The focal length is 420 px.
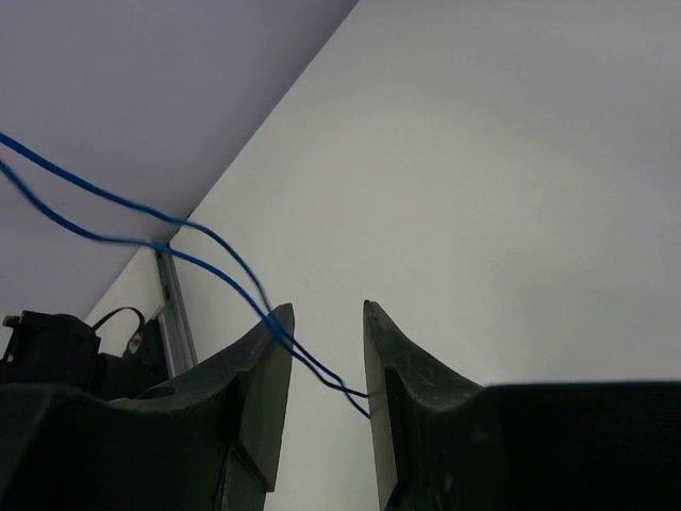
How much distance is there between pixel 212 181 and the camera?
2.208 ft

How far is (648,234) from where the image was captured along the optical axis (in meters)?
0.215

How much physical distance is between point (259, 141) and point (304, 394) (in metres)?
0.379

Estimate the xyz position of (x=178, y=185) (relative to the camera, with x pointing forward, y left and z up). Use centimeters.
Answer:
(65.8, 25.8, 11.4)

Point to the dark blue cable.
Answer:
[159, 247]

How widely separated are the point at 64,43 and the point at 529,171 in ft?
1.836

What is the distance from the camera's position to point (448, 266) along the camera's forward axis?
0.287 meters

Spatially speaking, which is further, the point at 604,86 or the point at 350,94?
the point at 350,94

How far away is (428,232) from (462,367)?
105 mm

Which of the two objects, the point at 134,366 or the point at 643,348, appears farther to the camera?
the point at 134,366

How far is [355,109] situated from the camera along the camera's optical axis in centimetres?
45.1

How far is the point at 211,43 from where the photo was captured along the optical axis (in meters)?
0.571

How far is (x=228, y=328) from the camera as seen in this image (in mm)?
427

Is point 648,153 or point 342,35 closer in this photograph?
point 648,153

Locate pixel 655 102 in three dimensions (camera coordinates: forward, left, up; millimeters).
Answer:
(242, -183, 91)

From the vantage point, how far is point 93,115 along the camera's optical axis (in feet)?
1.847

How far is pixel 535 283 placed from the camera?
24.2cm

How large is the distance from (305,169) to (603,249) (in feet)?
1.027
